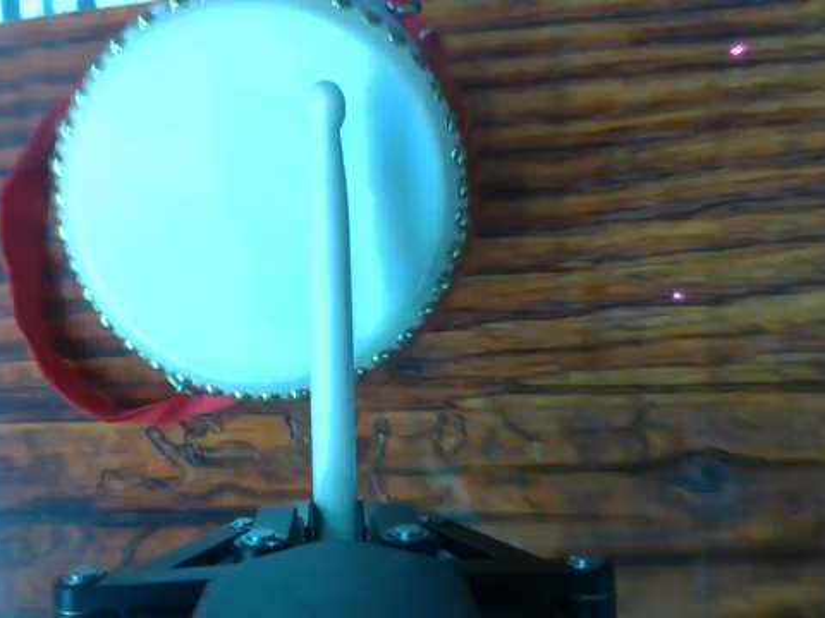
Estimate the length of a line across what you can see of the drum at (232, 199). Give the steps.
True size ≈ 16.3 cm
Edge pixels: (52, 199), (466, 199)
Size in pixels = 466 − 52 = 414 px
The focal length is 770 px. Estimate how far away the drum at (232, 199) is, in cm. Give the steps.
Distance from the camera = focal length × true size / size in pixels = 770 × 16.3 / 414 = 30.3 cm
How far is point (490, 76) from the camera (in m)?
0.399
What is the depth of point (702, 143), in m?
0.400
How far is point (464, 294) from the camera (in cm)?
41.6
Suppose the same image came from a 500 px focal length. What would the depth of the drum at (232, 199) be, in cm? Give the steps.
Distance from the camera = focal length × true size / size in pixels = 500 × 16.3 / 414 = 19.7 cm
